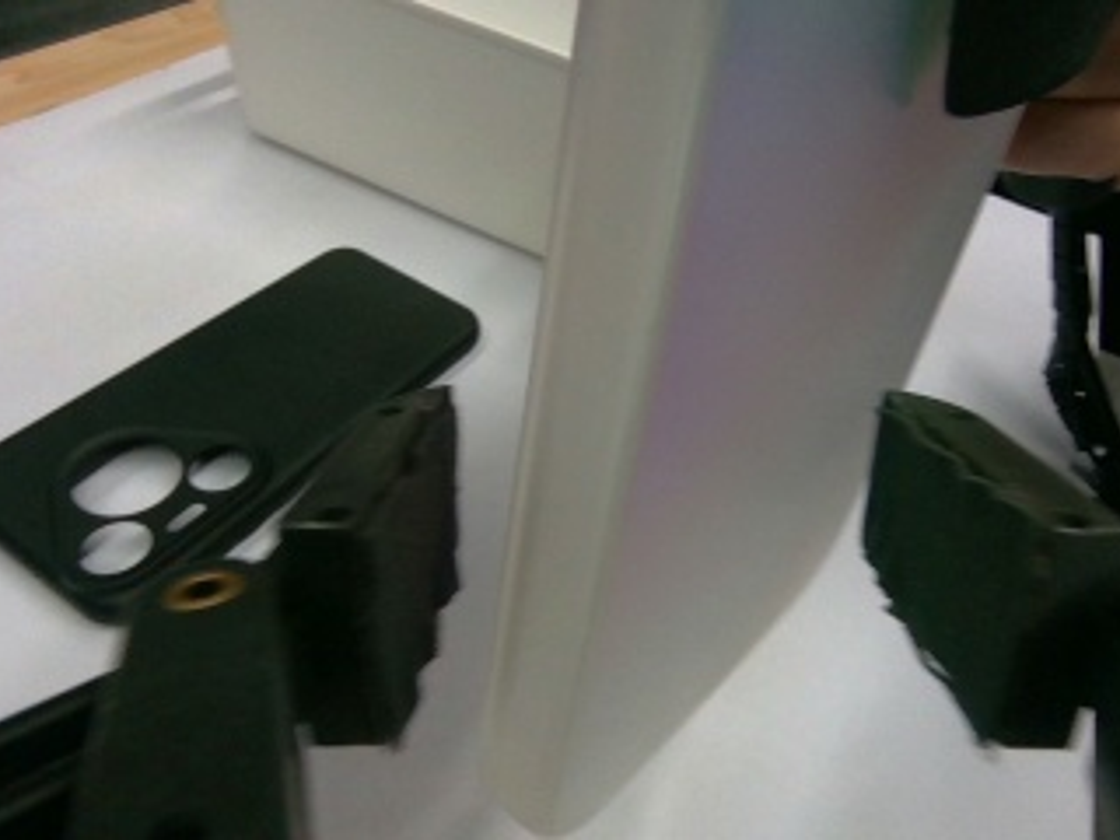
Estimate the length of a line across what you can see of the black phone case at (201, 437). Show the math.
Actual size ≈ 16.1 cm
Endpoints: (17, 555), (433, 290)
Size in pixels = √((433 − 17)² + (555 − 290)²) = 493 px
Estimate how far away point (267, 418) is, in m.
0.248
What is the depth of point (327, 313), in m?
0.286
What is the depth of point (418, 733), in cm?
19.8
